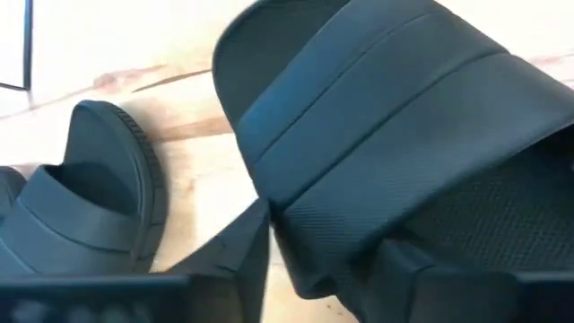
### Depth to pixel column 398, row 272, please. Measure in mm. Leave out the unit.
64

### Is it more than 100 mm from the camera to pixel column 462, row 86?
no

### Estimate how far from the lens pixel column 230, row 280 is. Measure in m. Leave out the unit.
0.056

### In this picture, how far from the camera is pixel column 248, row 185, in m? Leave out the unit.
0.182

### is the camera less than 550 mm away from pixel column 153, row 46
yes

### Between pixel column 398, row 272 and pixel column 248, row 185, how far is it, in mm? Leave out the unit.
128

